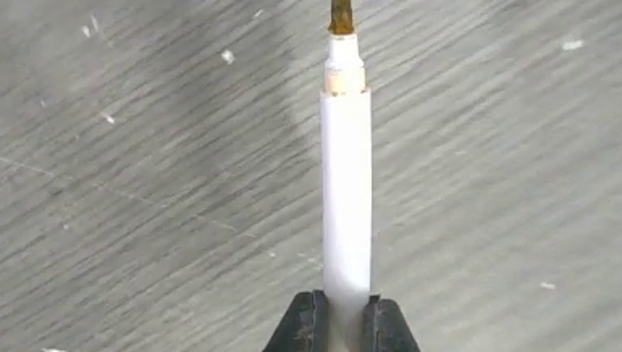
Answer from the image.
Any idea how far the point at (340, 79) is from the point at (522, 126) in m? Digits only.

0.096

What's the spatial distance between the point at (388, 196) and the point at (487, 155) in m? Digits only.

0.031

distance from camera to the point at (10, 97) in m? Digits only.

0.180

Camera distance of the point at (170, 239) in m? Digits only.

0.199

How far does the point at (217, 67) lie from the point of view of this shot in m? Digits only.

0.184

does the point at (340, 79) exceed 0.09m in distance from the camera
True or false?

true

